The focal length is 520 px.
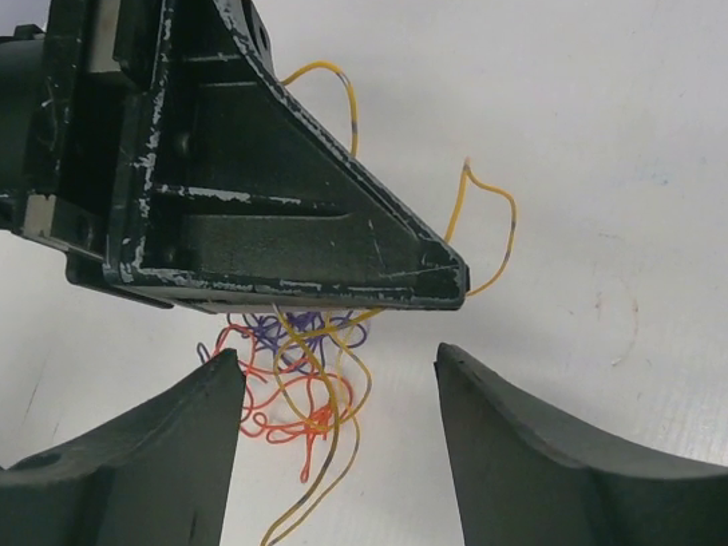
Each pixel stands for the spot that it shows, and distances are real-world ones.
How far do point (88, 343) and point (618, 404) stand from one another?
36.9cm

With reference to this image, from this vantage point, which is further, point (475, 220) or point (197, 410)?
point (475, 220)

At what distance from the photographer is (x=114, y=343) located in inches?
15.28

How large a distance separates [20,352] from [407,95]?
38.0 centimetres

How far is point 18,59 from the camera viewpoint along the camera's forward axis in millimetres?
141

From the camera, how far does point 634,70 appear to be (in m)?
0.29

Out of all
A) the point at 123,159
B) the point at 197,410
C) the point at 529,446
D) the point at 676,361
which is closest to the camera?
the point at 529,446

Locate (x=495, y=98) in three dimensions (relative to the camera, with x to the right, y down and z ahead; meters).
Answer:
(0.078, -0.104, 0.318)

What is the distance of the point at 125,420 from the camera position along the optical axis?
91mm

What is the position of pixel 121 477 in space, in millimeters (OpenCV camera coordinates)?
(-32, 27, 66)

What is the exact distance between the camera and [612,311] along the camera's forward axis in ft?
0.85

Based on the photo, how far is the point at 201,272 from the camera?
131 mm

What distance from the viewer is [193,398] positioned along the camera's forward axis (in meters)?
0.10

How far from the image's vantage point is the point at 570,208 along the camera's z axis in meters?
0.28

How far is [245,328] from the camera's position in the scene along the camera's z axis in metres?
0.34

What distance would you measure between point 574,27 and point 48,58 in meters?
0.29

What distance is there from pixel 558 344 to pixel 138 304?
29.7 cm

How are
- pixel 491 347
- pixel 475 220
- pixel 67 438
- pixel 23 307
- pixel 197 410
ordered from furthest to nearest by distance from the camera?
pixel 23 307, pixel 67 438, pixel 475 220, pixel 491 347, pixel 197 410

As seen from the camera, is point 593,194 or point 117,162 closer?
point 117,162

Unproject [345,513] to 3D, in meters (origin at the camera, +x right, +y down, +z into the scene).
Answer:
(-0.010, 0.133, 0.281)

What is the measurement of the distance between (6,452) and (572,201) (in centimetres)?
45.8

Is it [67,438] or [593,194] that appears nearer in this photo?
[593,194]

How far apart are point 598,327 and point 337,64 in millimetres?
249
